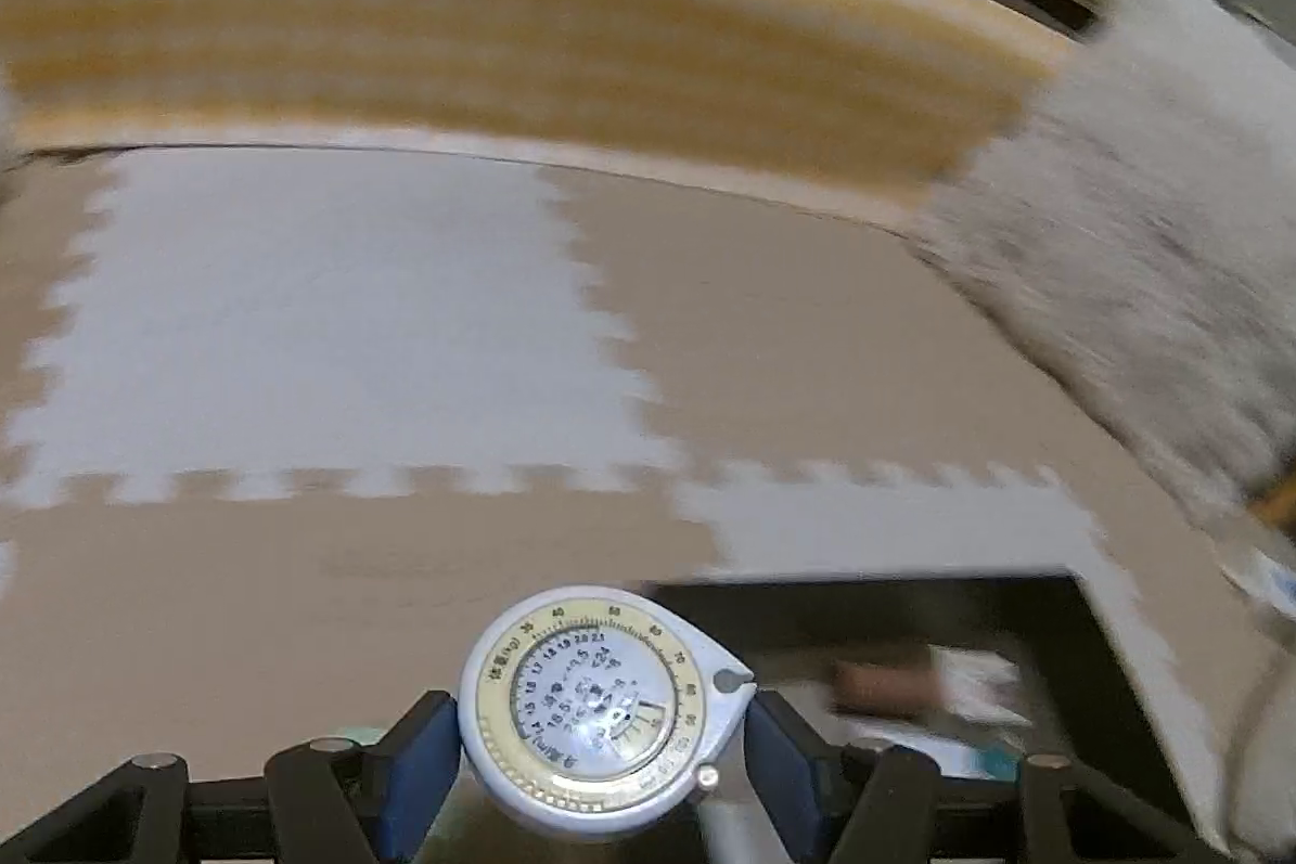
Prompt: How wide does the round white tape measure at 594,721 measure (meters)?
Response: My estimate is 0.049 m.

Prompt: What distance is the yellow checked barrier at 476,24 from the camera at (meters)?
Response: Approximately 0.417 m.

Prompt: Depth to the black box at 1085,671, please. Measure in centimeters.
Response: The depth is 28.0 cm.

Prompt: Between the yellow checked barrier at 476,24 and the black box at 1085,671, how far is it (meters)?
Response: Around 0.470 m, point to point.

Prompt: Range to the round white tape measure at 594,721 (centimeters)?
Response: Looks like 14.5 cm.

